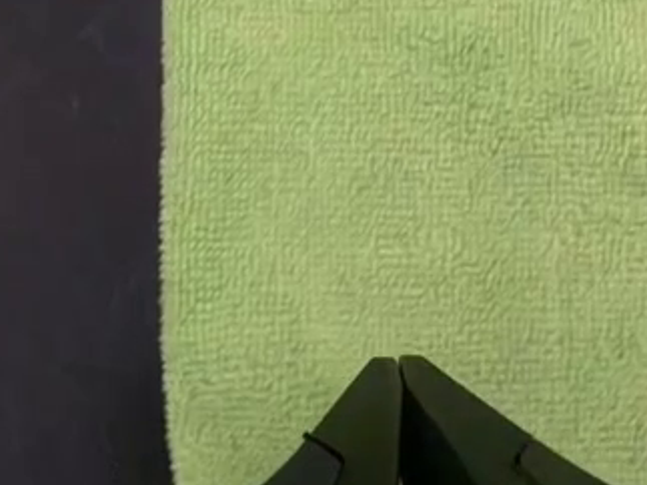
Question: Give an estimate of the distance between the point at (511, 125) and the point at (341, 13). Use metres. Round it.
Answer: I get 0.04 m.

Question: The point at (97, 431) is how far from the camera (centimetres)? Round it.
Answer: I'd say 14 cm.

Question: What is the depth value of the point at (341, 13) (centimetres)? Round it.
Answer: 14 cm or so.

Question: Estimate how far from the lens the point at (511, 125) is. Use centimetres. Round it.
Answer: About 14 cm from the camera.

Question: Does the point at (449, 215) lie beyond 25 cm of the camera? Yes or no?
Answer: No

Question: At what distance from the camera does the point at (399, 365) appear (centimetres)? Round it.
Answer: 10 cm or so.

